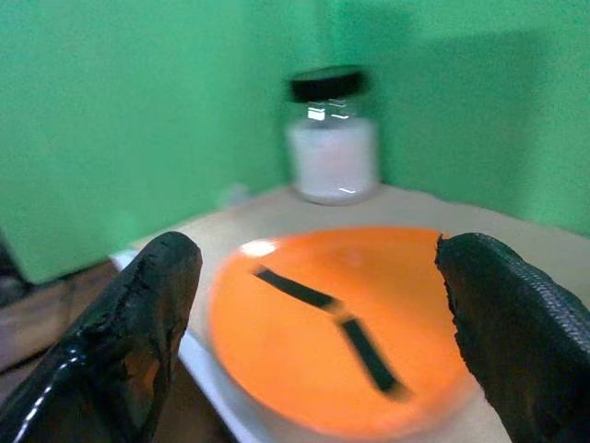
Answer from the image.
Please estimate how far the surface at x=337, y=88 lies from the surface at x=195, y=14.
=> 19.0 cm
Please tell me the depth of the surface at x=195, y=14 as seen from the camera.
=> 43.7 cm
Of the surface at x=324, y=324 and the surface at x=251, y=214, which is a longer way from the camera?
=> the surface at x=251, y=214
